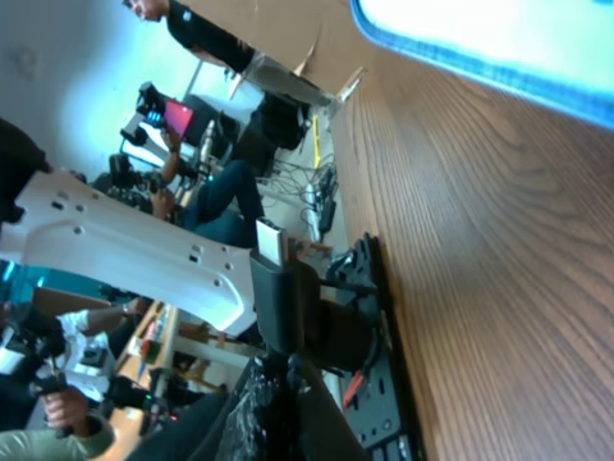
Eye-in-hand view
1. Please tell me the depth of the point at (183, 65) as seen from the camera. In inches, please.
About 143.8in from the camera.
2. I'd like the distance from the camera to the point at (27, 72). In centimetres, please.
335.2cm, roughly.
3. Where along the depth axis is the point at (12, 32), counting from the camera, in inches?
Approximately 128.2in.
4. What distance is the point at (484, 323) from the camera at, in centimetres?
35.6cm.
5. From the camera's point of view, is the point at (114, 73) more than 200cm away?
yep
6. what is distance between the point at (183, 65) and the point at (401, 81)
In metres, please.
That's roughly 3.457m.
